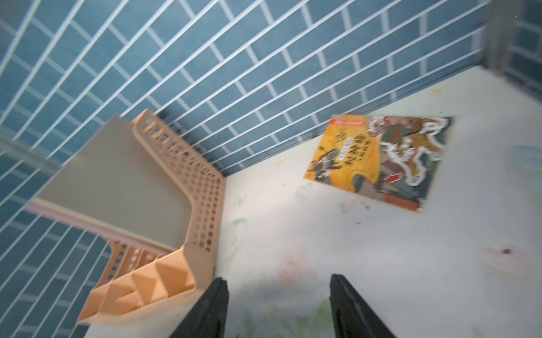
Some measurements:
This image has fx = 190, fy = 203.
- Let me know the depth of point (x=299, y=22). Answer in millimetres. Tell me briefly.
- The camera is 366 mm from point (x=299, y=22).
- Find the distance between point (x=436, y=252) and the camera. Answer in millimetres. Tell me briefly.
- Looks like 260 mm.
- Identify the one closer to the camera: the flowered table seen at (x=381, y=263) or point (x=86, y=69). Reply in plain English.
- The flowered table seen at (x=381, y=263), by the look of it.
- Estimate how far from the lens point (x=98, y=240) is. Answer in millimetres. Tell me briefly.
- Estimated at 707 mm.
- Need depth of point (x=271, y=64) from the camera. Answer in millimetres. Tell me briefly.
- Roughly 425 mm.
